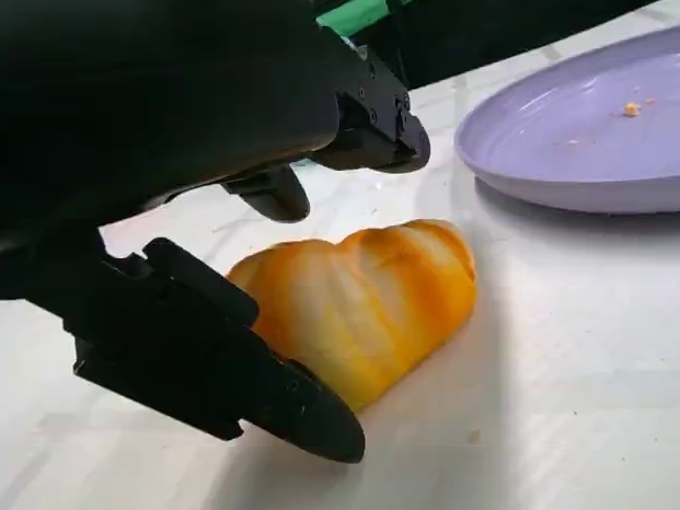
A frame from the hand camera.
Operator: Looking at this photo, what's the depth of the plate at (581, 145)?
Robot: 23.2 centimeters
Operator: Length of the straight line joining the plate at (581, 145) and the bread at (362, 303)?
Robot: 17.7 centimeters
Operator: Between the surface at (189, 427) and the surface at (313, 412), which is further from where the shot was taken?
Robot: the surface at (189, 427)
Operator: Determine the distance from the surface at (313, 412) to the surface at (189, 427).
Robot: 8.7 centimeters
